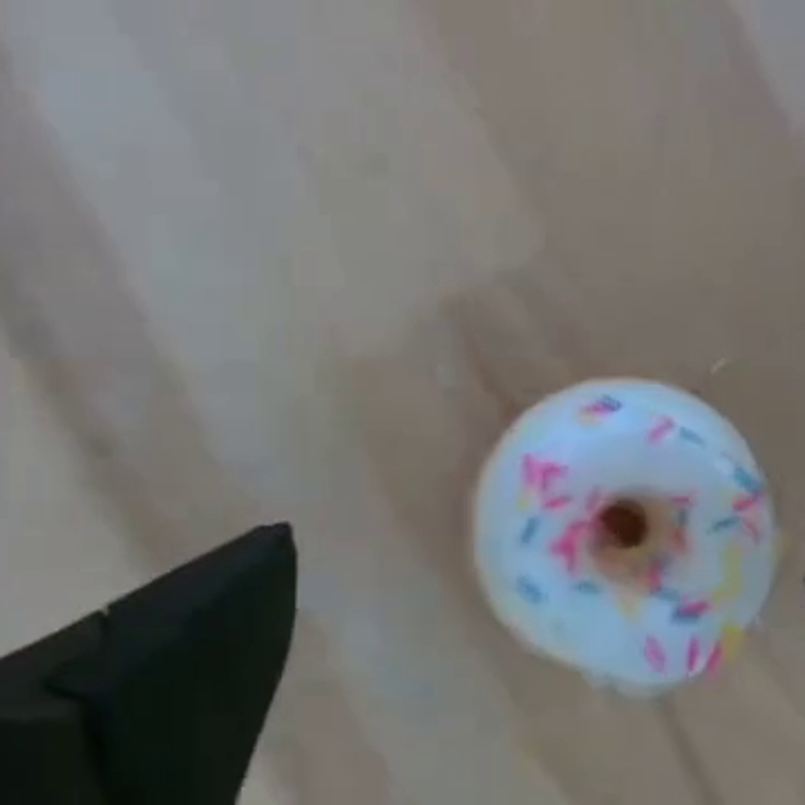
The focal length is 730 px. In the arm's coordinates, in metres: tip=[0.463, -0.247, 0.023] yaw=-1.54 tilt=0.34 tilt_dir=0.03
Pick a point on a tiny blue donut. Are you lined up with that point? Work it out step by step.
Tiny blue donut: at (624, 533)
Going straight down, the gripper lands at: (542, 526)
Offset right in the image ≈ 0.014 m
Offset up in the image ≈ -0.001 m
Image right, in the arm's axes = (cos(yaw), sin(yaw)) = (cos(-1.54), sin(-1.54)) = (0.031, -1.000)
Image up, in the arm's axes = (-sin(yaw), cos(yaw)) = (1.000, 0.031)
Move = offset right · image right + offset up · image up = 0.014 · (0.031, -1.000) + (-0.001) · (1.000, 0.031) = (-0.001, -0.014) m
Target = tip + move = (0.463, -0.247) + (-0.001, -0.014) = (0.462, -0.261) m
Length of the move = √((-0.001)² + (-0.014)²) = 0.014 m
Lined up (within 0.02 m)? 0.014 < 0.02, so yes
